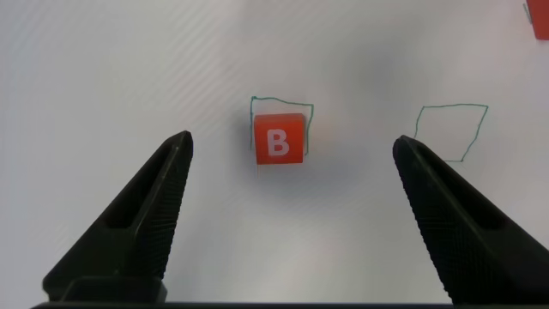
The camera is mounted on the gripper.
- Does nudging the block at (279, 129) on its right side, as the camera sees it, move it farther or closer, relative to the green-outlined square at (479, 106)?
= farther
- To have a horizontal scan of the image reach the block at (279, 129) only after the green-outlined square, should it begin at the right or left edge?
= right
